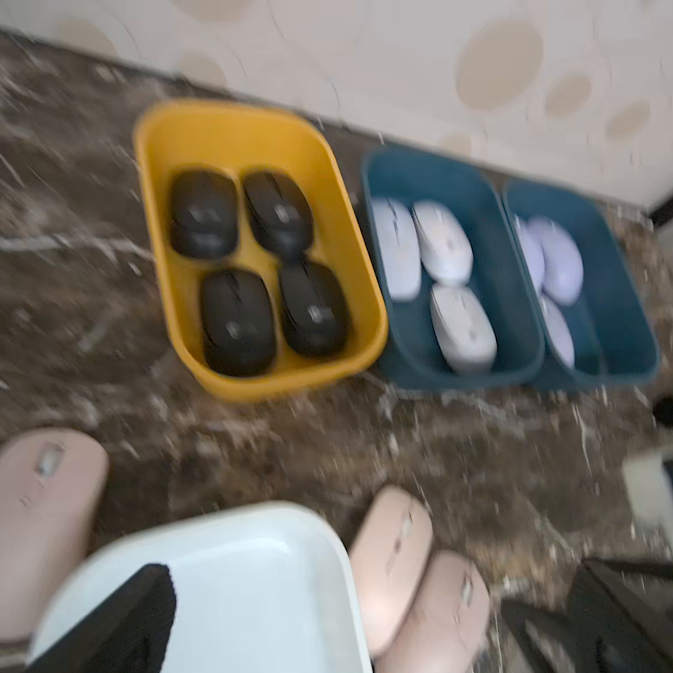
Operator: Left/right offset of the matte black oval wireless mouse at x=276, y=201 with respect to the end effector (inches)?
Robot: Left 3 inches.
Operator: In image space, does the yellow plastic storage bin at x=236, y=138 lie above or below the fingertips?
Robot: Above.
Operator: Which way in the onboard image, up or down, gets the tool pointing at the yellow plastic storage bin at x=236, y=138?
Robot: Up.
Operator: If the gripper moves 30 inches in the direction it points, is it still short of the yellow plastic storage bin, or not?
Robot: No.
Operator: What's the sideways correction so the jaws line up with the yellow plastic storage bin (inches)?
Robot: Left 5 inches.
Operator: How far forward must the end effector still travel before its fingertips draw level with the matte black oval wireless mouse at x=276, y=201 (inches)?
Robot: 13 inches.
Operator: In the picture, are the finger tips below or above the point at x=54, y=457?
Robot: Below.
